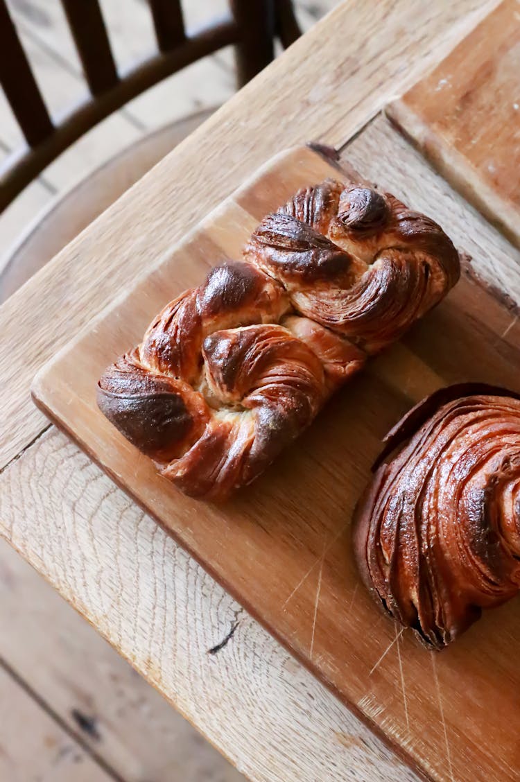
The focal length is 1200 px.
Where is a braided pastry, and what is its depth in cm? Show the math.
Position in the image: (276, 333)
Opposite edges: (141, 449), (420, 214)
Span in the image = √((420 - 141)² + (449 - 214)²) = 365 px
Real span ≈ 16.0 cm
Distance = focal length · real span / span in the image = 1200 · 16.0 / 365 = 52.6 cm
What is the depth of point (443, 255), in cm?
54.1
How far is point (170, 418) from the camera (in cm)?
51.2
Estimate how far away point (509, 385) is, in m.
0.562
